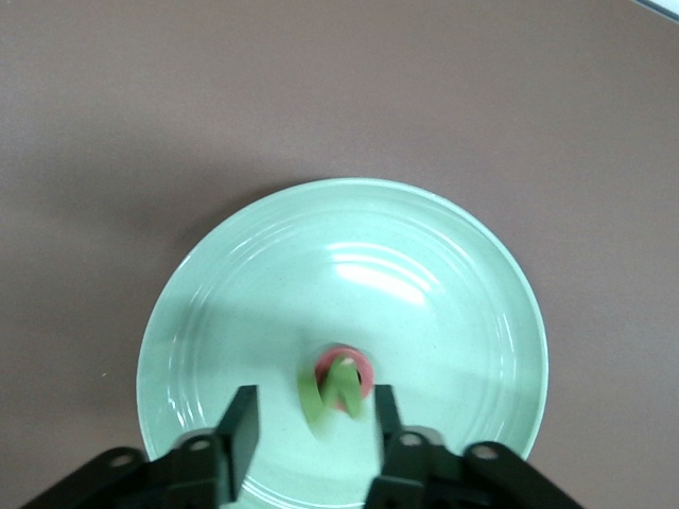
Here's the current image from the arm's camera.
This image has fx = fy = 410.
Query: Let me know whether the green letter at pixel (337, 390) is farther from the camera than 0.1 m.
(1) No
(2) Yes
Result: (2)
Query: Let me know whether the pinkish-red letter at pixel (360, 364) is farther from the camera than 0.16 m.
(1) Yes
(2) No
Result: (1)
Query: Let me know whether the pale green plate at pixel (212, 308) is farther from the camera than 0.09 m.
(1) No
(2) Yes
Result: (2)
Query: Let me know whether the point at (96, 121) is farther from the camera than 0.3 m.
(1) No
(2) Yes
Result: (1)
Query: Let me know whether the point at (330, 402) is farther from the camera than 0.12 m.
(1) No
(2) Yes
Result: (2)
Query: Let me know whether the point at (111, 79) is farther from the camera than 0.13 m.
(1) Yes
(2) No
Result: (1)
Query: Tell me if the point at (641, 217) is beyond 0.4 m from the camera.
(1) No
(2) Yes
Result: (1)
